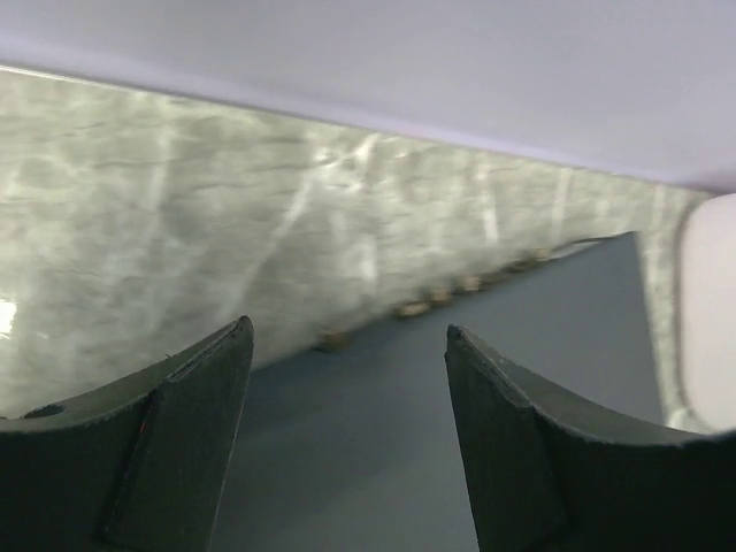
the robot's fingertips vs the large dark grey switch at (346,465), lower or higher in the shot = Higher.
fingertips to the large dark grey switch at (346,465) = 6.9 cm.
